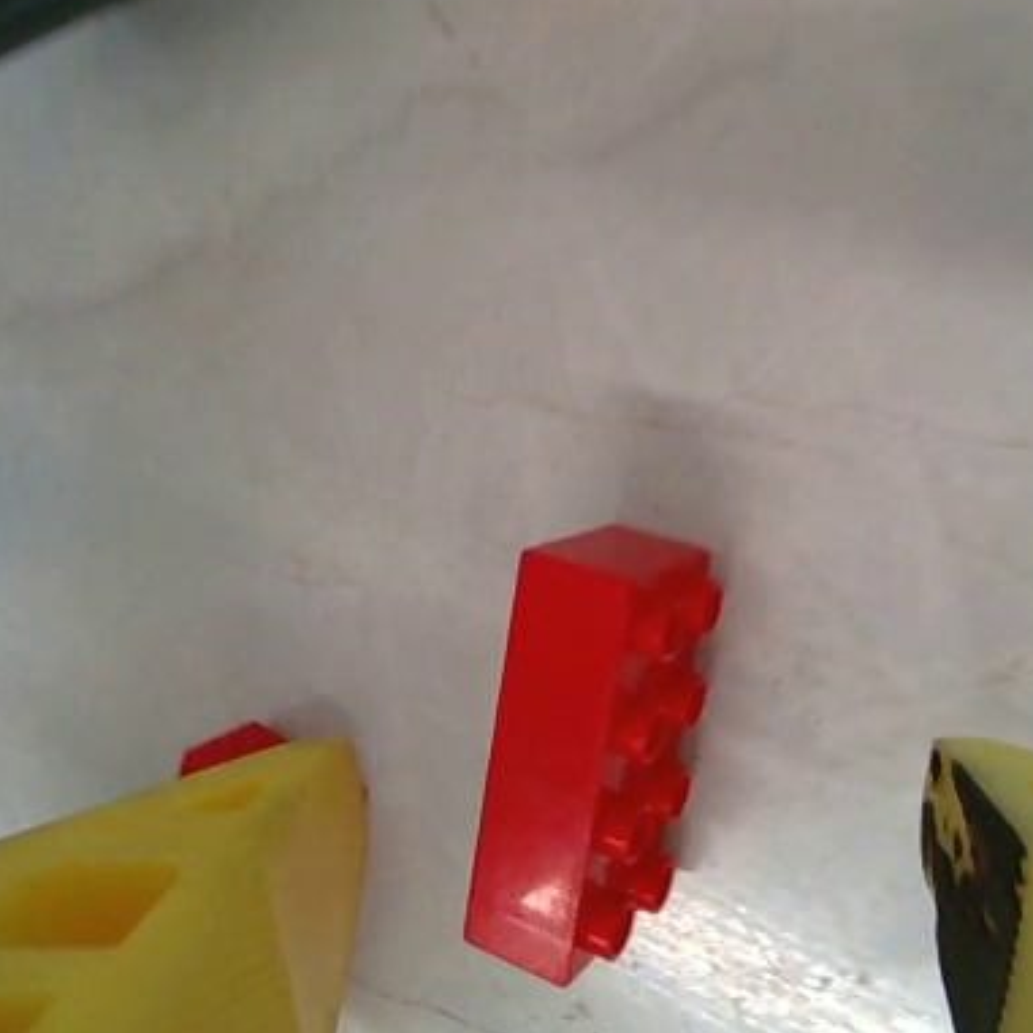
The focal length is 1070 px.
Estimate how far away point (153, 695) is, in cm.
24.0
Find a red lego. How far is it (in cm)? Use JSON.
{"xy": [616, 608], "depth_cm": 15.4}
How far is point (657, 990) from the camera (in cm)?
18.6
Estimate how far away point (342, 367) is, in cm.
21.5
